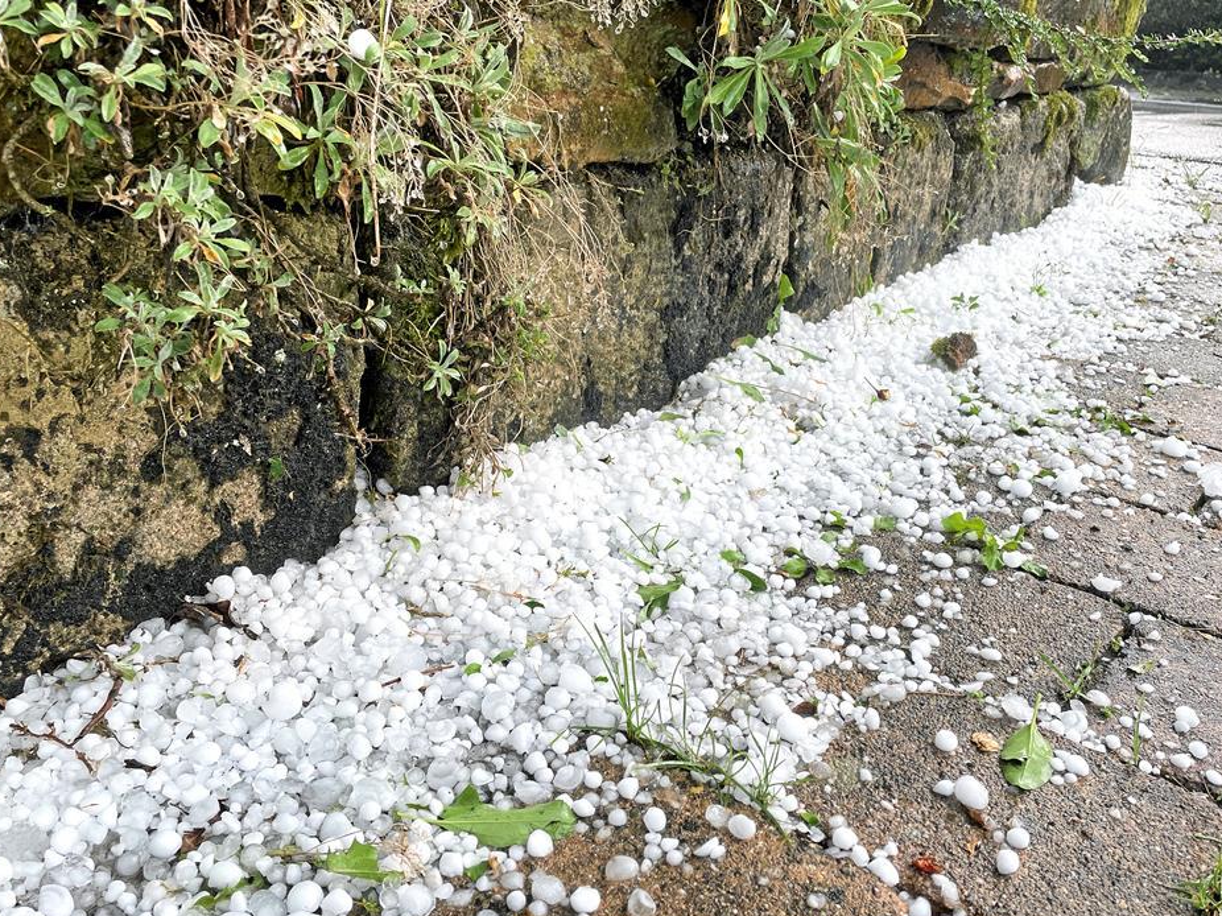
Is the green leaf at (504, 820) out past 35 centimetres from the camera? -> Yes.
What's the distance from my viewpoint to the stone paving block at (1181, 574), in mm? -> 826 millimetres.
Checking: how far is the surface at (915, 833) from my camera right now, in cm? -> 61.4 centimetres.
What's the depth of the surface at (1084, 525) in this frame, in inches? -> 34.8 inches.
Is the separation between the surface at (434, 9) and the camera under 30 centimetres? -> No.
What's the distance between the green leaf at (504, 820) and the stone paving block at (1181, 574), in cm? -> 46.4 centimetres.
